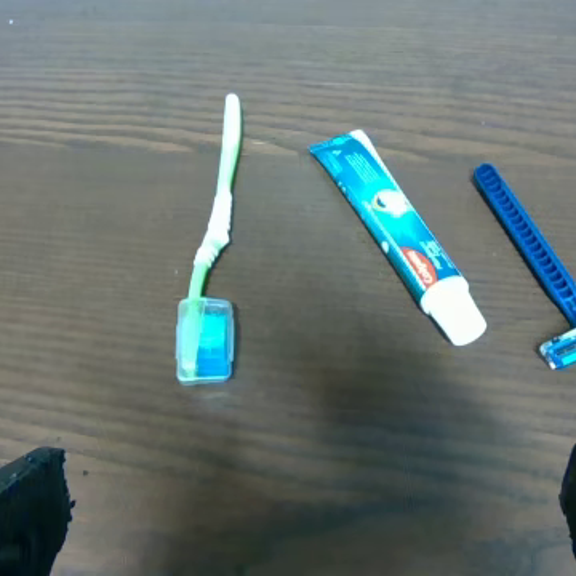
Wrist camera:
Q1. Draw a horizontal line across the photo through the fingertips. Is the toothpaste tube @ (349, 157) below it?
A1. nope

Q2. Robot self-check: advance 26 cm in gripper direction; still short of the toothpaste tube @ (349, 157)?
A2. nope

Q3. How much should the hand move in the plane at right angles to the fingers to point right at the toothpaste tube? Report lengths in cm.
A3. right by 2.4 cm, up by 1.5 cm

